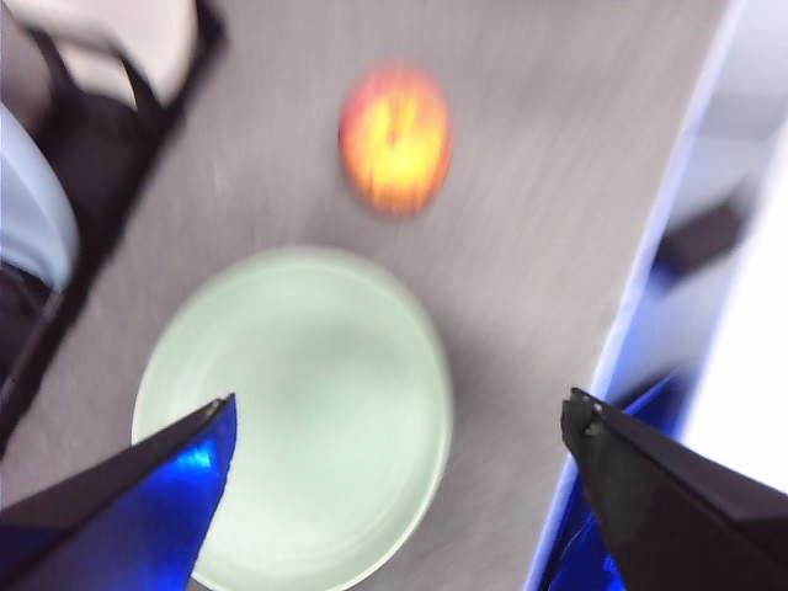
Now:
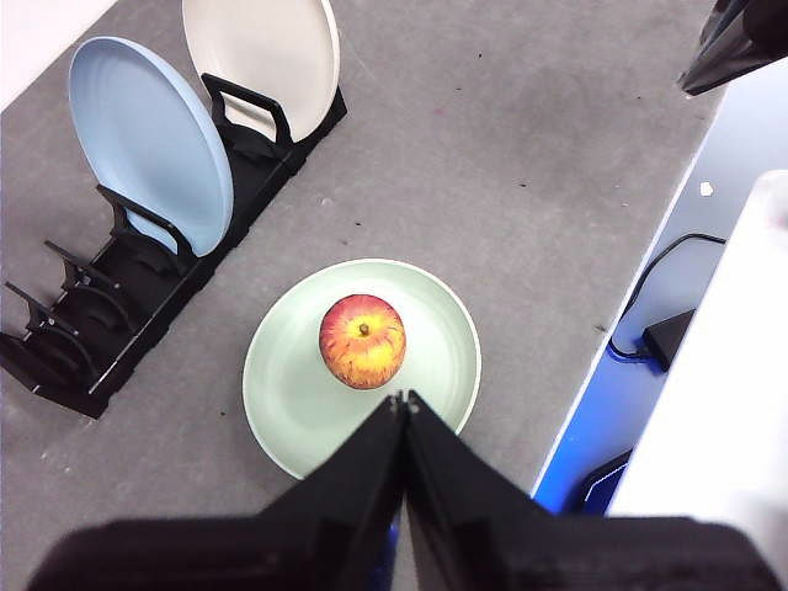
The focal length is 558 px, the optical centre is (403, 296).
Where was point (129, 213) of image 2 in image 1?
out of view
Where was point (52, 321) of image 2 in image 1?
out of view
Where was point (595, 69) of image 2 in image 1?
out of view
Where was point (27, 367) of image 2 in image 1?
out of view
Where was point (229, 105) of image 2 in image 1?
[67, 57]
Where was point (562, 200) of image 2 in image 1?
[539, 127]
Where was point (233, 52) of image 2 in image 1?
out of view
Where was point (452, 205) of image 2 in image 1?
hidden
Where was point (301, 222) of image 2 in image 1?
[191, 209]
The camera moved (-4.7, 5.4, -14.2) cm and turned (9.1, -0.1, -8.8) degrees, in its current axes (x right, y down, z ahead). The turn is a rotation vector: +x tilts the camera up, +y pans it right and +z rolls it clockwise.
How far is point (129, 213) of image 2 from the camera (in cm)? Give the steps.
Match in image 1: out of view, so can't triangulate
Depth by eye: about 55.2 cm
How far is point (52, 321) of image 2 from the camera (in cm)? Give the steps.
Match in image 1: out of view, so can't triangulate
Depth by eye: about 53.3 cm
